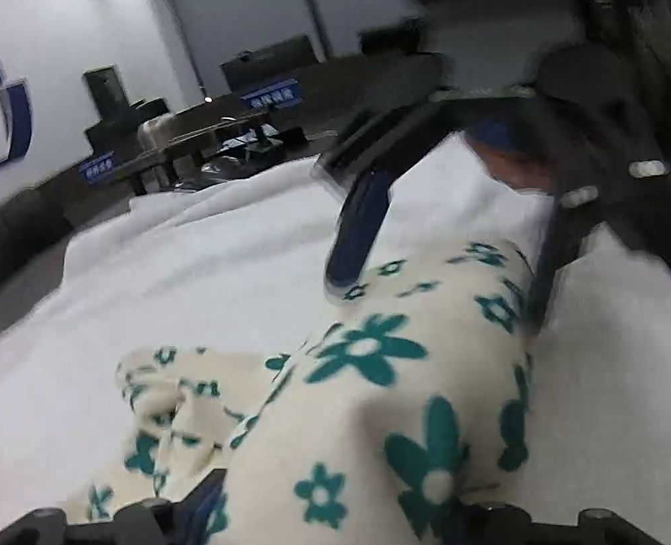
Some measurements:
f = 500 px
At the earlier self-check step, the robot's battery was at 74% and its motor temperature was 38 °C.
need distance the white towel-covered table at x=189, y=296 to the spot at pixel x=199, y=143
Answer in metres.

Approx. 0.58 m.

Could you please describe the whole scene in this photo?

A piece of cream fabric with a green flower pattern lies on a surface covered with white cloth, with dark gripper parts around it. In the blurry background there are dark desks or tables with equipment on them and blue signs with white writing.

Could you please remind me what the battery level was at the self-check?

The battery level was 74% at the self-check.

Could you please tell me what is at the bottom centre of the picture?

Cream fabric with green flowers

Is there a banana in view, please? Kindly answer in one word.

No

